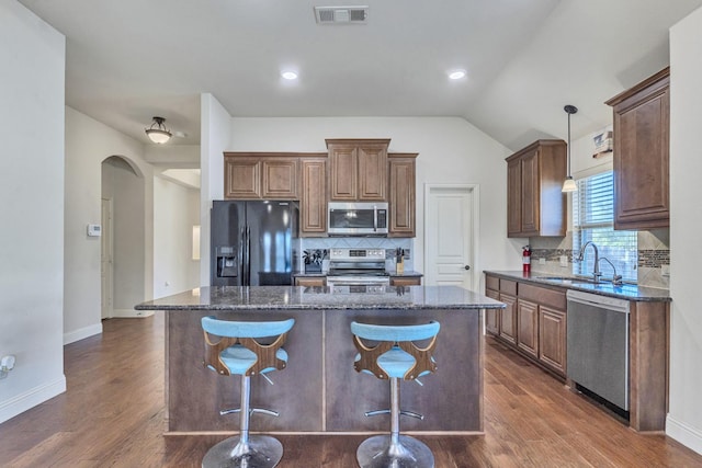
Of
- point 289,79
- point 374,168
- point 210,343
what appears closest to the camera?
point 210,343

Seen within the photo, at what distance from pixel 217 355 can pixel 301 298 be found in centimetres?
61

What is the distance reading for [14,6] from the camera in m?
2.61

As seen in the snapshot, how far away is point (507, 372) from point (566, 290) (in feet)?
3.28

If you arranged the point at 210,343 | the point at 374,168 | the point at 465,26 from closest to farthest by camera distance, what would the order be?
1. the point at 210,343
2. the point at 465,26
3. the point at 374,168

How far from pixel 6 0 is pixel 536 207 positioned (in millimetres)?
5070

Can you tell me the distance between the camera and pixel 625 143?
275 cm

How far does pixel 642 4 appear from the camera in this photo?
91.9 inches

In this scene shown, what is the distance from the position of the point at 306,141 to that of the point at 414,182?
5.25ft

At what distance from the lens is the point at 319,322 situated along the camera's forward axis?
2398mm

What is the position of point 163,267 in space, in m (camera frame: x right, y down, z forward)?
(-3.73, 0.68, 7.18)

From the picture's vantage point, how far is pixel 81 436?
236 centimetres

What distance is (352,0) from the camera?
2.61 m

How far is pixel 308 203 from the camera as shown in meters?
4.64

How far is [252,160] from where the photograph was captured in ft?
15.3

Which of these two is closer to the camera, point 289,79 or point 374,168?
point 289,79

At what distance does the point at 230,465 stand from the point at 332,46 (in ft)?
10.6

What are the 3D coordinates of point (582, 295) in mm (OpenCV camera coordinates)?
(1876, 497, 2910)

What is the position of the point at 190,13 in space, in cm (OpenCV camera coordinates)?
(-122, -167, 273)

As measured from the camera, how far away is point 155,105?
4496 millimetres

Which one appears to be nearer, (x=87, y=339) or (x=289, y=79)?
(x=289, y=79)

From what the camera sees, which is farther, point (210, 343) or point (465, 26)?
point (465, 26)

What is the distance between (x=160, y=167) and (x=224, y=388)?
5138 millimetres
